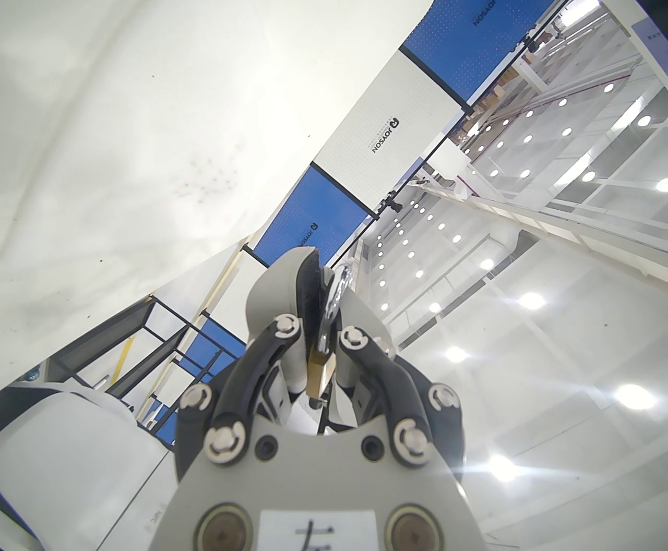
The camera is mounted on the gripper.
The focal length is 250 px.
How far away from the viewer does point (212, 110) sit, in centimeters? 18.0 cm
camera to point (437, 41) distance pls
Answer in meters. 2.354 m
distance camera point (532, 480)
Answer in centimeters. 572.5 cm
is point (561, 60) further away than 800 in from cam nope
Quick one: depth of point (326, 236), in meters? 3.500 m
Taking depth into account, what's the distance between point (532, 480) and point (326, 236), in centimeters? 804.8 cm
